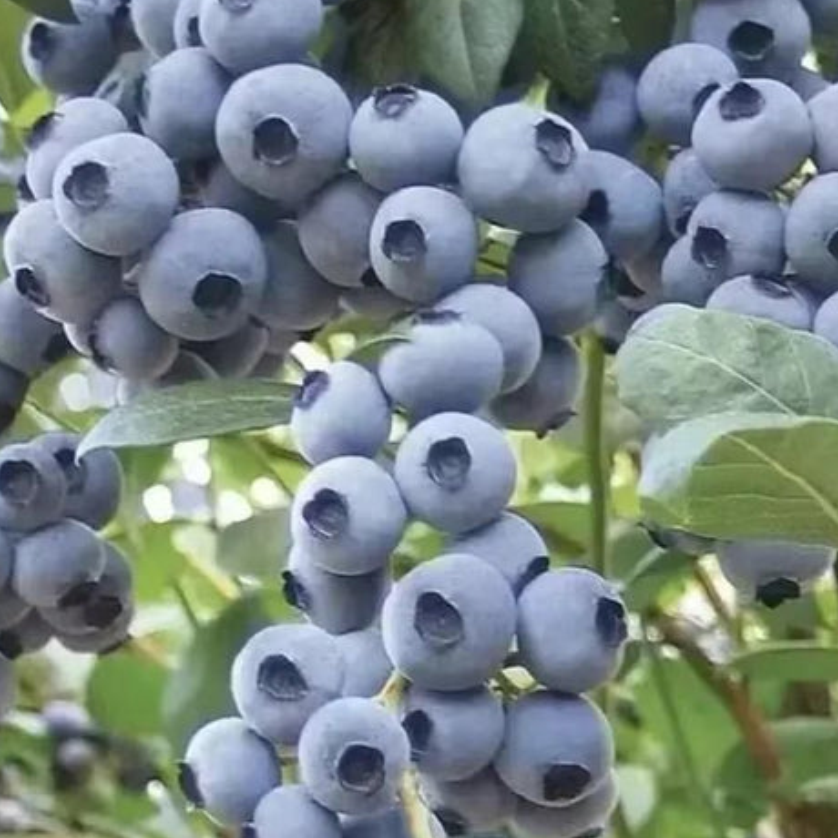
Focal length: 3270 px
The blueberry near x=449, y=623 measures 17 mm across.
